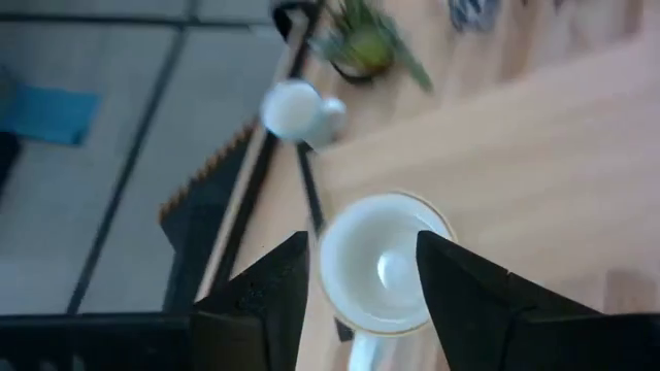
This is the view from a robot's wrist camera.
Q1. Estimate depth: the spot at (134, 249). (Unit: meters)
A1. ~1.87 m

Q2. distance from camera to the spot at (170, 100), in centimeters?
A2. ~214 cm

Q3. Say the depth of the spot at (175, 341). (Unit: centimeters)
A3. ~4 cm

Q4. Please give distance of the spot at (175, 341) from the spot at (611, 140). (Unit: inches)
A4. ~15 in

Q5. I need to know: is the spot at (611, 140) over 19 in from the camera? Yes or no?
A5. No

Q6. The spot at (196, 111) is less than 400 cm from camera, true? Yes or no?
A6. Yes

